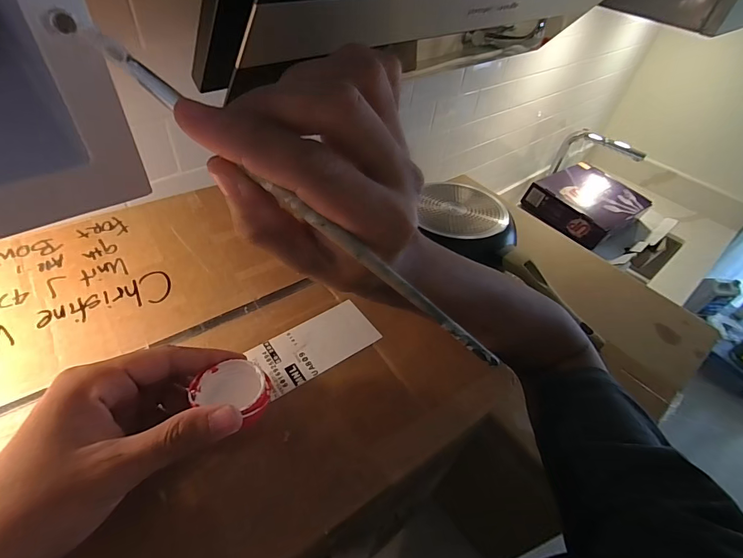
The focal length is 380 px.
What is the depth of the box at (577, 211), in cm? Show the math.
Opposite edges: (520, 205), (651, 203)
Actual size parallel to the image plane ≈ 30.6 cm
Apparent size = √((651 - 520)² + (205 - 203)²) = 131 px
Depth = focal length × actual size / apparent size = 380 × 30.6 / 131 = 88.8 cm
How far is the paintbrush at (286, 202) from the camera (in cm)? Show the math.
Opposite edges: (89, 33), (495, 364)
Actual size parallel to the image plane ≈ 21.5 cm
Apparent size = √((495 - 89)² + (364 - 33)²) = 524 px
Depth = focal length × actual size / apparent size = 380 × 21.5 / 524 = 15.6 cm
